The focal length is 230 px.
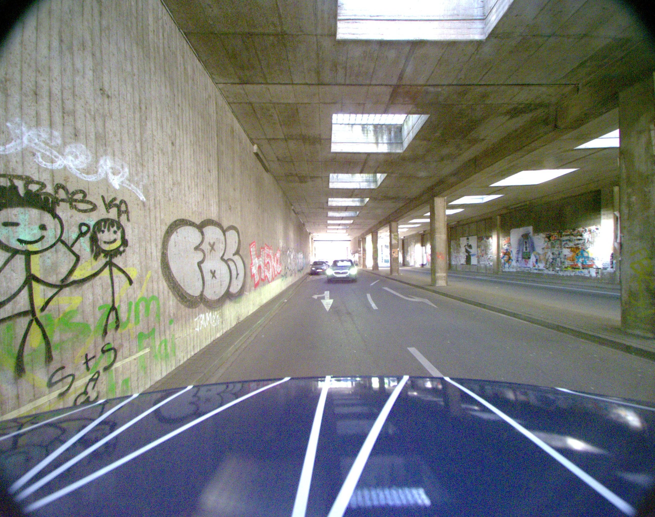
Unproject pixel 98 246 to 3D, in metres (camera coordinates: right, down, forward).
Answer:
(-2.16, -0.14, 2.17)

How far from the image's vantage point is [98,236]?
217cm

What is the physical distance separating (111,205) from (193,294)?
174cm

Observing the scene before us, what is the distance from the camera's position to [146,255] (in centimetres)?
276

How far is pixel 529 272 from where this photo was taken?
1518 centimetres

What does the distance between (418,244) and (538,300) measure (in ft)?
86.8

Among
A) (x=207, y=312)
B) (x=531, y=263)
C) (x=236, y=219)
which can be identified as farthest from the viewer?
(x=531, y=263)

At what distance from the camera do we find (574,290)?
34.0 feet

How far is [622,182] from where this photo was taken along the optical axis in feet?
12.5

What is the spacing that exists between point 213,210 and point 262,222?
3395 millimetres

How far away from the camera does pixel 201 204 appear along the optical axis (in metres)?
3.97

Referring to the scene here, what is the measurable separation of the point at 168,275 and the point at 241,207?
3105 millimetres

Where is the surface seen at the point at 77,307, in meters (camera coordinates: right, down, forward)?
(-2.15, 0.39, 1.97)

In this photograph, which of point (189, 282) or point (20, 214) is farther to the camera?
point (189, 282)

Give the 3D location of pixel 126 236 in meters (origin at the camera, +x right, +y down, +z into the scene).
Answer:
(-2.19, -0.26, 2.48)

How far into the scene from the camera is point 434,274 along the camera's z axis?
34.7ft

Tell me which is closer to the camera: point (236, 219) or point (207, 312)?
point (207, 312)

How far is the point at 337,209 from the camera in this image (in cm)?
1526

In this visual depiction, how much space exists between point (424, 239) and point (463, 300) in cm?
2566

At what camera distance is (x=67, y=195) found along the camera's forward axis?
6.32 ft

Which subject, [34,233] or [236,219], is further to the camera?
[236,219]

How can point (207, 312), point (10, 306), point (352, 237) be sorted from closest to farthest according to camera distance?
1. point (10, 306)
2. point (207, 312)
3. point (352, 237)

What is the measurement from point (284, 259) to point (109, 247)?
371 inches
